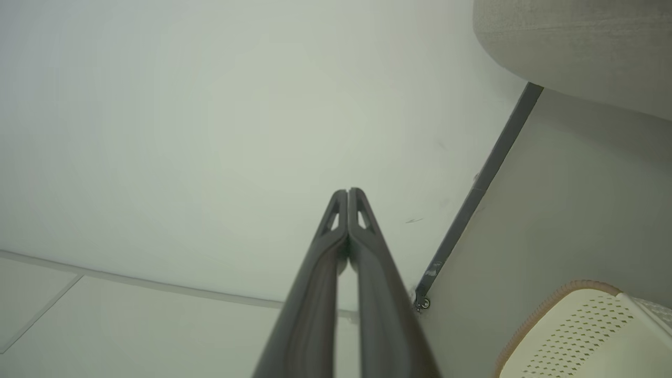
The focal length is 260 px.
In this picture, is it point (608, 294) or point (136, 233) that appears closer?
point (608, 294)

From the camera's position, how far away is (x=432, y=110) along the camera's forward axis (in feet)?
2.144

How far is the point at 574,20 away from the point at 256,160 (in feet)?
2.167

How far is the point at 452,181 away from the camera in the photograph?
2.522 ft

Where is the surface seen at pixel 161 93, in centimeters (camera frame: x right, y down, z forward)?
(-41.6, -27.8, 60.5)

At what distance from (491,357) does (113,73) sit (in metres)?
1.145

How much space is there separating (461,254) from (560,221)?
0.337 metres

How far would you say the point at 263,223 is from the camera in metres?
0.838

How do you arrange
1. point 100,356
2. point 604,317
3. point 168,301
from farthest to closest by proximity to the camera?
point 168,301 → point 100,356 → point 604,317

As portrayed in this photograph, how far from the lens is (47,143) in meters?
0.651

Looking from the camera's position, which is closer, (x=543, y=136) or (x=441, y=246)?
(x=543, y=136)

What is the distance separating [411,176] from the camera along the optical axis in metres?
0.757

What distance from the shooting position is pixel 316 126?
0.668 m

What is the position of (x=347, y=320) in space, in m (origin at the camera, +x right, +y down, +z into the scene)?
(0.042, 0.436, 1.030)

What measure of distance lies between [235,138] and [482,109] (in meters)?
0.638

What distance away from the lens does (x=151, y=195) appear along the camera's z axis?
2.473 feet

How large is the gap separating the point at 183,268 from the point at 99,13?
0.745 metres

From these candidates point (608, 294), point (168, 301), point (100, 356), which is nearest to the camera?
point (608, 294)

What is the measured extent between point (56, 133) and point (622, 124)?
1.260m

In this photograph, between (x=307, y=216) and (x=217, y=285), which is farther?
(x=217, y=285)

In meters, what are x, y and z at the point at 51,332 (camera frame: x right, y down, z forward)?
(-0.820, 0.351, 0.701)

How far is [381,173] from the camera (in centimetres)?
74.9

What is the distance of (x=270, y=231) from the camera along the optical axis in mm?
858
